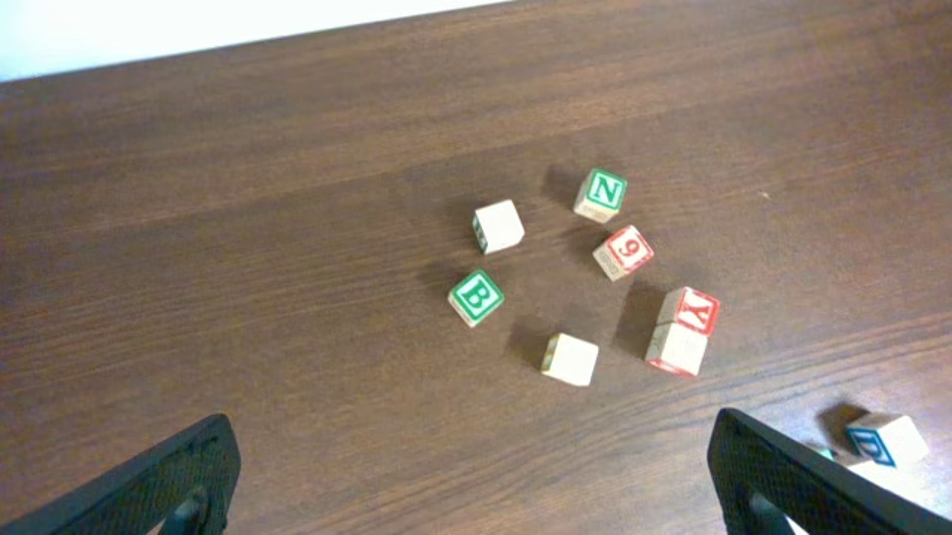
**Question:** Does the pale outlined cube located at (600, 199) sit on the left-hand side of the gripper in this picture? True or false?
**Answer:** False.

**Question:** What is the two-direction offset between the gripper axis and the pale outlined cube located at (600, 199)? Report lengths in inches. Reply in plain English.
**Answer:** The sideways and vertical offset from the gripper's axis to the pale outlined cube located at (600, 199) is 3.9 in to the right and 2.0 in down.

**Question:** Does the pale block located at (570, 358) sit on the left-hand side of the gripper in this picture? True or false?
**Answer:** False.

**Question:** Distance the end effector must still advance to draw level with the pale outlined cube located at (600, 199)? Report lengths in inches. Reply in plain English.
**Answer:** The axial distance from the jaws to the pale outlined cube located at (600, 199) is 12.1 in.

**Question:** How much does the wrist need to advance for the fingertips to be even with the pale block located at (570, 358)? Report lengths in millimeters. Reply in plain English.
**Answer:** The remaining forward travel before the fingers are even with the pale block located at (570, 358) is 221 mm.

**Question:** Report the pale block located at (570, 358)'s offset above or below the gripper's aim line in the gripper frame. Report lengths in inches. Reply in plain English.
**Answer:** In the tool frame, the vertical correction needed to align with the pale block located at (570, 358) is 5.7 in down.

